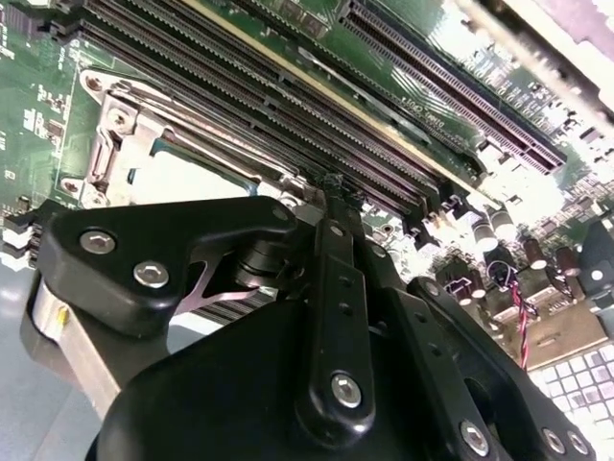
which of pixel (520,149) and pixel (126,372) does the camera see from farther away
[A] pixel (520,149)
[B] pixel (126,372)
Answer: A
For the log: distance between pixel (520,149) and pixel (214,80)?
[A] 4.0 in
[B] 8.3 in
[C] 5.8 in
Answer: A
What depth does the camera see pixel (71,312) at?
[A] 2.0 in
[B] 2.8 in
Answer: B
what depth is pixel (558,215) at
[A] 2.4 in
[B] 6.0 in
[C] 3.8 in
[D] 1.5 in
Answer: B
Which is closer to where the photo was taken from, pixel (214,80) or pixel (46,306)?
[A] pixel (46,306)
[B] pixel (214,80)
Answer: A
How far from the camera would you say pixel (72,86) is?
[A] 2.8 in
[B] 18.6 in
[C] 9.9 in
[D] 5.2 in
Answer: D
